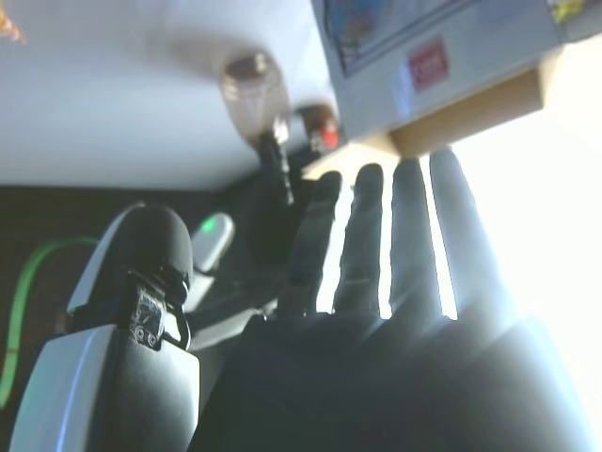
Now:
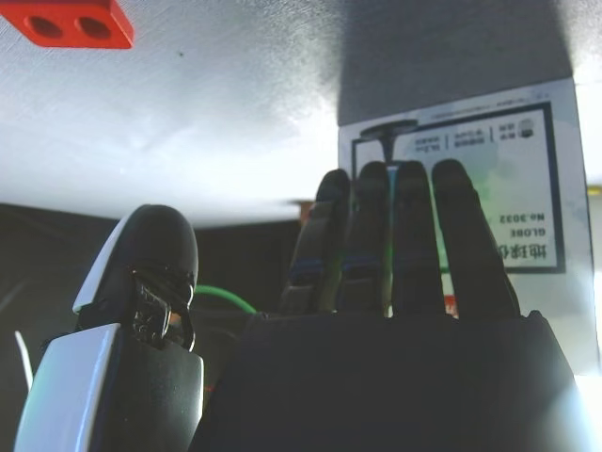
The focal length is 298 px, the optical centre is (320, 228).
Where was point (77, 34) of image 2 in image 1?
out of view
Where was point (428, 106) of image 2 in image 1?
out of view
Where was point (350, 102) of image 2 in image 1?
out of view
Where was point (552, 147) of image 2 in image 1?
out of view
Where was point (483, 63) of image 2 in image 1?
out of view
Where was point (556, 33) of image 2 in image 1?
out of view
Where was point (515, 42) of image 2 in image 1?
out of view
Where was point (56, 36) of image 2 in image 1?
out of view
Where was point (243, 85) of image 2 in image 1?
out of view
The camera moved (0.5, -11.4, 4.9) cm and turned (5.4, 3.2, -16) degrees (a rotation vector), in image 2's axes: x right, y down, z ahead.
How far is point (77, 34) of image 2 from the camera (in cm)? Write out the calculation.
In image 1: out of view, so can't triangulate
Depth ≈ 11.3 cm
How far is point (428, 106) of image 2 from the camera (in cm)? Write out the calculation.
In image 1: out of view, so can't triangulate
Depth ≈ 19.2 cm
